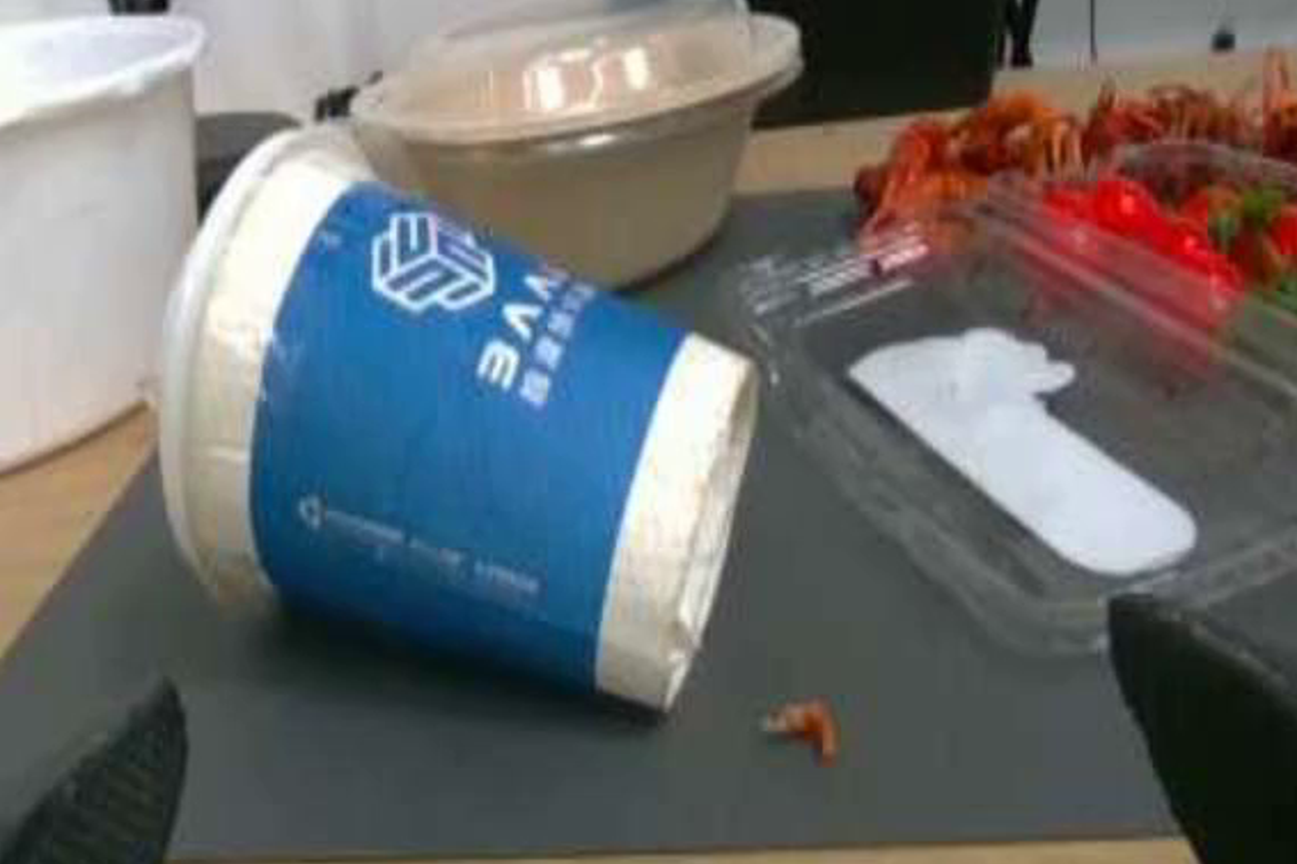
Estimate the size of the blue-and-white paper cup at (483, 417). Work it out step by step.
True size ≈ 13.1 cm
Opposite edges: (165, 339), (739, 480)
Size in pixels = sqrt((739 - 165)^2 + (480 - 339)^2) = 591 px
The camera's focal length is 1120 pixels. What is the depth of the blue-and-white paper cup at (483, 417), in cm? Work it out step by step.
Distance = focal length * true size / size in pixels = 1120 * 13.1 / 591 = 24.8 cm
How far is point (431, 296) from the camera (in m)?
0.240
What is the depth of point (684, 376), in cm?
23.7
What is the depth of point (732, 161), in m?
0.460
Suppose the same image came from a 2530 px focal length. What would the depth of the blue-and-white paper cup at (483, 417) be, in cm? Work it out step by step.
Distance = focal length * true size / size in pixels = 2530 * 13.1 / 591 = 56.1 cm
